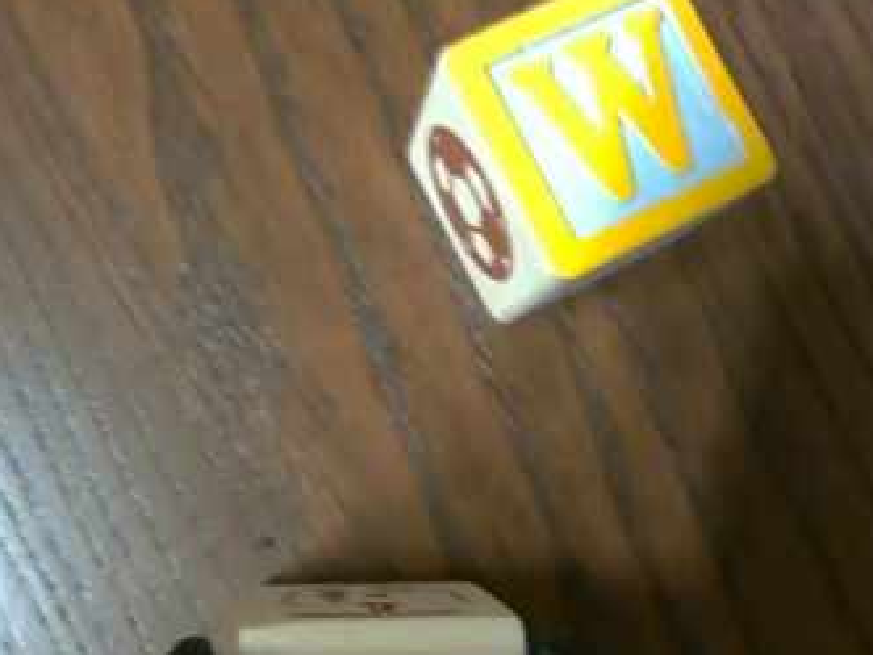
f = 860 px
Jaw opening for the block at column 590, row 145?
roughly 39 mm
